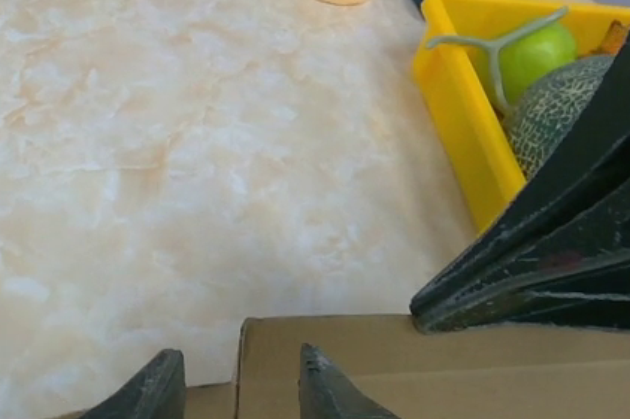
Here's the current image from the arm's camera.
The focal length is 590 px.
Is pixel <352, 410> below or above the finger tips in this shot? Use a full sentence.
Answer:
In the shot, pixel <352, 410> is below the finger tips.
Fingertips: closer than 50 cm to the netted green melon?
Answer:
Yes.
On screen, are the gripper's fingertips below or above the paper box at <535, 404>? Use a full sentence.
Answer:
The gripper's fingertips appear above the paper box at <535, 404> in the picture.
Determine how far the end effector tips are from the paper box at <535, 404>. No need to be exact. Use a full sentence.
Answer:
The distance from the fingertips to the paper box at <535, 404> is 14 cm.
